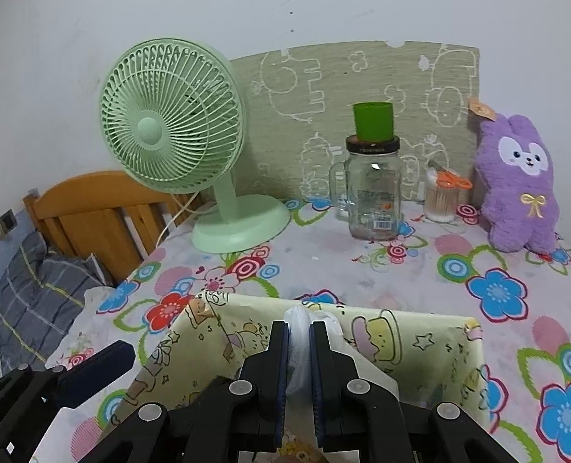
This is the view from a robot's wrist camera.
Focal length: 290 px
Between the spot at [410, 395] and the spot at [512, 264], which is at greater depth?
the spot at [512, 264]
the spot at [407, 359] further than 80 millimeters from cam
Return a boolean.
true
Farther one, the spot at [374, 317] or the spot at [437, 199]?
the spot at [437, 199]
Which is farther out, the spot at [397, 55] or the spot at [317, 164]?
the spot at [317, 164]
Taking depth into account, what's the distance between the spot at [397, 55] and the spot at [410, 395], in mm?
~457 millimeters
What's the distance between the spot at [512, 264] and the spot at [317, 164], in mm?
~367 millimeters
